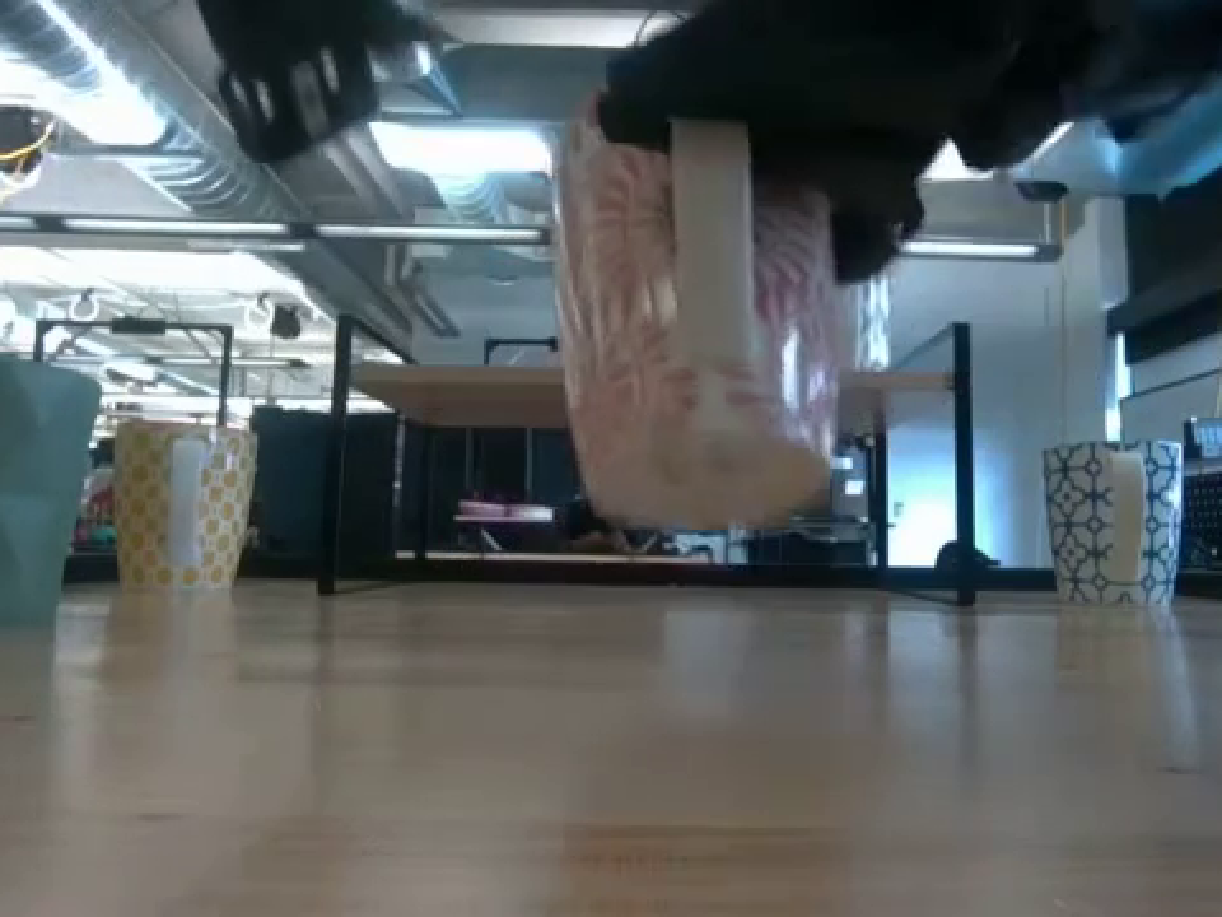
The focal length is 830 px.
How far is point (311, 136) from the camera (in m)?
0.321
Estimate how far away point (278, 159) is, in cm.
31.6
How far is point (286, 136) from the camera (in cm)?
32.0
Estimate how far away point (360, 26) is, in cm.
24.2
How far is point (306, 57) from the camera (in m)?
0.305
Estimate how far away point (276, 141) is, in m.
0.318
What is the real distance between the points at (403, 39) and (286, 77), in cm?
9.8
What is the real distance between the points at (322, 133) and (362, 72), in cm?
3.1
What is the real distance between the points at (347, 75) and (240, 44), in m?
0.075
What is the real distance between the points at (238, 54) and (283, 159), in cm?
5.1
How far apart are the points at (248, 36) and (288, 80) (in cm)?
5.2
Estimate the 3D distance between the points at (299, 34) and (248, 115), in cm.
5.6
